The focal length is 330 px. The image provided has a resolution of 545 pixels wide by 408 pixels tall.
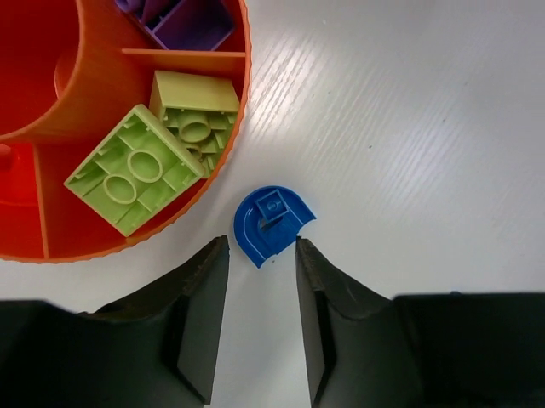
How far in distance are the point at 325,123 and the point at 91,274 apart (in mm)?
181

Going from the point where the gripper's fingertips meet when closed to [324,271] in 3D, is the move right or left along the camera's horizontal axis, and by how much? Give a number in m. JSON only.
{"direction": "right", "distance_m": 0.022}

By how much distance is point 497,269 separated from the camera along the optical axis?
235 mm

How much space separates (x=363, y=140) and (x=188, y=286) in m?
0.160

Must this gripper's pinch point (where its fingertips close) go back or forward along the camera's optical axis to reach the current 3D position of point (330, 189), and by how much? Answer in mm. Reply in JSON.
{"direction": "forward", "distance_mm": 69}

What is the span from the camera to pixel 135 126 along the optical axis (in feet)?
0.383

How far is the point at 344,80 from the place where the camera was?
0.207 m

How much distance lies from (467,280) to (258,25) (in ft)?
0.722

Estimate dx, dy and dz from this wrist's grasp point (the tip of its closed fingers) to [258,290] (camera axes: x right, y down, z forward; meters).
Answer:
(-0.005, 0.040, 0.077)

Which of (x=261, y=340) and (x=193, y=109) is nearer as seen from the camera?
(x=193, y=109)

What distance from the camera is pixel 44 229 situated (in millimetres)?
119

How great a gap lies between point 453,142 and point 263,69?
5.19 inches

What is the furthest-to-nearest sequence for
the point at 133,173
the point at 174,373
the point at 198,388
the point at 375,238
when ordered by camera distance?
the point at 375,238
the point at 133,173
the point at 198,388
the point at 174,373

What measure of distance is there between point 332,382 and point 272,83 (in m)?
0.177

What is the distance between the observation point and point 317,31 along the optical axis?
20.1cm

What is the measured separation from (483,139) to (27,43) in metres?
0.260

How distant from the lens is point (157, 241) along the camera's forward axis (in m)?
0.217

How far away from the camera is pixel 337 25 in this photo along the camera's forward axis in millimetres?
201

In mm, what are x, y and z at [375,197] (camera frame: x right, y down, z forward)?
(66, -5, 221)

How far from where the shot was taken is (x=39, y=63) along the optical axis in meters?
0.160

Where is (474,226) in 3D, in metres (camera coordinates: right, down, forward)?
(0.137, 0.015, 0.228)

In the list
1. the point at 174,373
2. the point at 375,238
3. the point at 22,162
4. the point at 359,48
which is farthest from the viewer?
the point at 375,238

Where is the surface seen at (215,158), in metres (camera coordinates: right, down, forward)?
(-0.027, -0.021, 0.149)

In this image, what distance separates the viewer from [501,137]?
0.219 m

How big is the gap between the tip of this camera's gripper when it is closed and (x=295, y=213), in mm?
65

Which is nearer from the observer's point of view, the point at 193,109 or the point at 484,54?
the point at 193,109

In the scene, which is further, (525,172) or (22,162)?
(525,172)
